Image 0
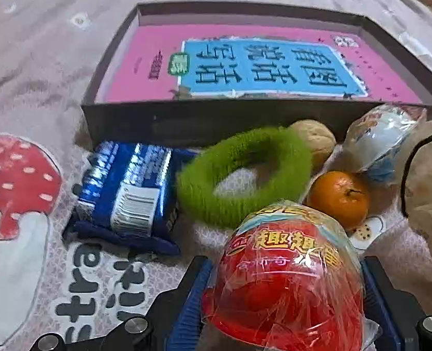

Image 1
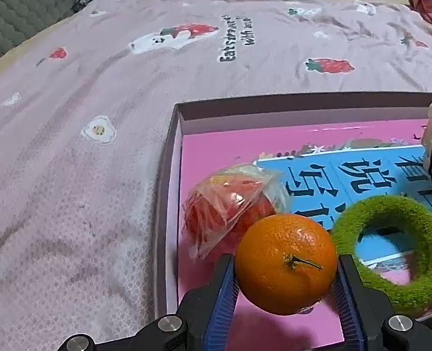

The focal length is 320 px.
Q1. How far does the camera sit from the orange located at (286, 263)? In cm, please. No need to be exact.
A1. 10 centimetres

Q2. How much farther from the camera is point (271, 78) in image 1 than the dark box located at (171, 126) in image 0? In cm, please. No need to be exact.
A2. 18 centimetres

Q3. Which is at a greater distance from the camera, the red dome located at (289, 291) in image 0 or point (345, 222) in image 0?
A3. point (345, 222) in image 0

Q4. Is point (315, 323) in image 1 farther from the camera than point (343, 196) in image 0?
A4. no

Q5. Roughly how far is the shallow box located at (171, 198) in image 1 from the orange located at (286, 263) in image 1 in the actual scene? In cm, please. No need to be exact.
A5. 12 centimetres

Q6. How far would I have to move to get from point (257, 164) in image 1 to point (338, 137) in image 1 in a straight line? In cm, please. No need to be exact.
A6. 8 centimetres

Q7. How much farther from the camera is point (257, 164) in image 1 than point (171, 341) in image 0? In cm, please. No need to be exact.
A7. 17 centimetres

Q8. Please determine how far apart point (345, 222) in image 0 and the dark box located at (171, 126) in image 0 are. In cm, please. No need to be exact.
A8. 12 centimetres

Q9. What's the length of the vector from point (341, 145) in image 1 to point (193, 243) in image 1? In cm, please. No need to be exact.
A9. 17 centimetres

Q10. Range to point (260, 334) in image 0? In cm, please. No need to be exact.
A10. 8 centimetres

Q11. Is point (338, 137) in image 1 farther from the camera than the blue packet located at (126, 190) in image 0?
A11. yes

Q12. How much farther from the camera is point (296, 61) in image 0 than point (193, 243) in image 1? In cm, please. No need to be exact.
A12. 15 centimetres

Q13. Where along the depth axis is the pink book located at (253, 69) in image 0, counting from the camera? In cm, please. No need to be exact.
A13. 28 centimetres

